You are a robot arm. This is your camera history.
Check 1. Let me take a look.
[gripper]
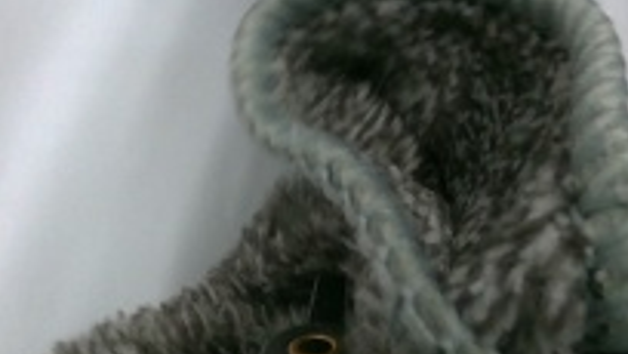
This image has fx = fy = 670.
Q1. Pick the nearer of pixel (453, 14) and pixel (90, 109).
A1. Pixel (453, 14).

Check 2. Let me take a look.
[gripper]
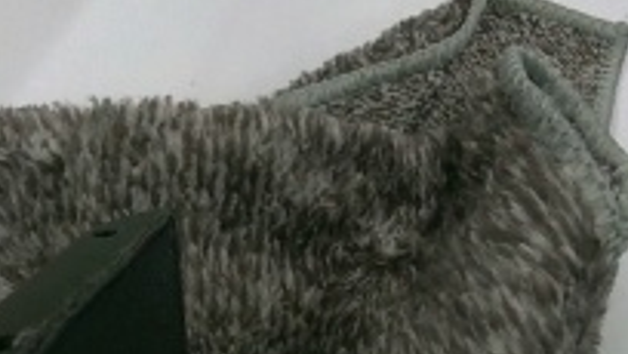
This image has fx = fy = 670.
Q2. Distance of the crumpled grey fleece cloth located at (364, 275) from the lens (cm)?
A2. 13.6 centimeters.

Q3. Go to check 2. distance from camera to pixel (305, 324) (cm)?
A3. 12.4 centimeters.

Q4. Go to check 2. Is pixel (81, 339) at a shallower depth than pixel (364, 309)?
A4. Yes.

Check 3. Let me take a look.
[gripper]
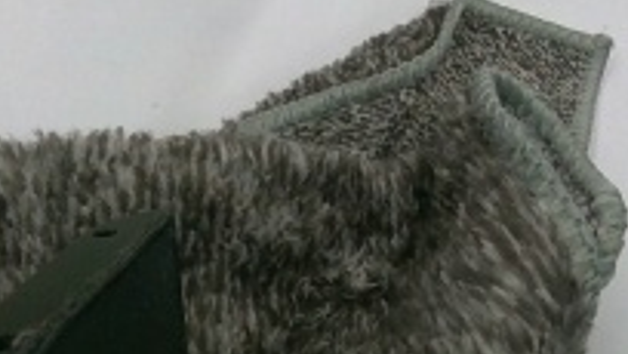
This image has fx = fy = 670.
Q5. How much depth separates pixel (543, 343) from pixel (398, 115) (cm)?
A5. 7.4 centimeters.

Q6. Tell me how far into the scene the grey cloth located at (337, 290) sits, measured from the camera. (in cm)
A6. 13.2 centimeters.

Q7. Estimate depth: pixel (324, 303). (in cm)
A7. 13.0 centimeters.

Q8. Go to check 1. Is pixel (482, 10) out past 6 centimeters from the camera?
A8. Yes.

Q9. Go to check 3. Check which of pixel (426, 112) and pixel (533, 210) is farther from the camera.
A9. Pixel (426, 112).

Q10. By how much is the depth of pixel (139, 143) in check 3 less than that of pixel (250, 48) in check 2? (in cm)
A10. 7.9 centimeters.

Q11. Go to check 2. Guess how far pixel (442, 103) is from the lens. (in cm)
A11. 17.3 centimeters.

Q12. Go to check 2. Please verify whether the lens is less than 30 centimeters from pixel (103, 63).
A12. Yes.

